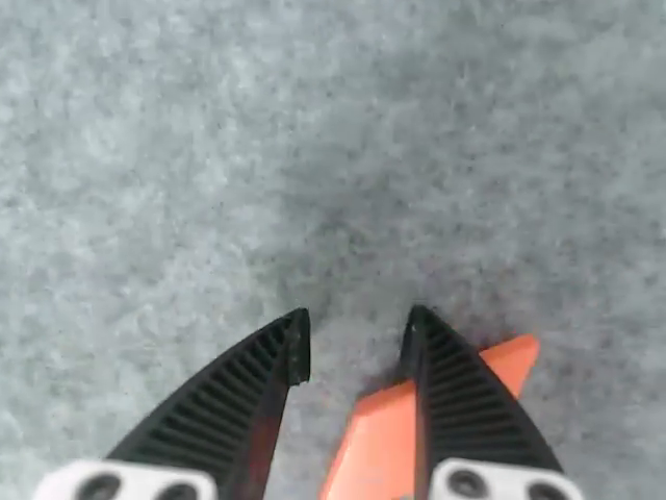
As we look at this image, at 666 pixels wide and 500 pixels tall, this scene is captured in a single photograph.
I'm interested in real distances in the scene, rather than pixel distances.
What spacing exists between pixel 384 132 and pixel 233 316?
0.198ft

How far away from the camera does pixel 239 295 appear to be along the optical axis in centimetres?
12.2

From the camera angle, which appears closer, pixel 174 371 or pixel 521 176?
pixel 521 176

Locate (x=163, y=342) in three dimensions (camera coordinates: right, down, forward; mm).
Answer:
(-44, 27, 128)

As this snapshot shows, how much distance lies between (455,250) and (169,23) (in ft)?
0.273

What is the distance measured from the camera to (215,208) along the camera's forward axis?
117 mm

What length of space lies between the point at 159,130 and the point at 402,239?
64 millimetres

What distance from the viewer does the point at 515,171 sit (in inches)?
4.12

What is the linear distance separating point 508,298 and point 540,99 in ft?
0.147

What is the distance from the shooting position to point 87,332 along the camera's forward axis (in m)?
0.130

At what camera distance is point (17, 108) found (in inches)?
4.62

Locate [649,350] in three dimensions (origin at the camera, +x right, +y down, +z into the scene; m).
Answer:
(0.076, 0.025, 0.112)

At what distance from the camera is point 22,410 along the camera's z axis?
0.139 m

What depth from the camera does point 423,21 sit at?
101mm

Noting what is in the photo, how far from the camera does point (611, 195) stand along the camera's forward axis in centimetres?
10.4

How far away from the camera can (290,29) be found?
104 mm

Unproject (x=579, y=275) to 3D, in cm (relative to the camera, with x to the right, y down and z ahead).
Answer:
(5.7, 0.7, 10.8)

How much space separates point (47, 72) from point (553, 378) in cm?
14.3

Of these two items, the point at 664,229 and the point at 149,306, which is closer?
the point at 664,229

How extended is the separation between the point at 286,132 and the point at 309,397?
0.224 feet
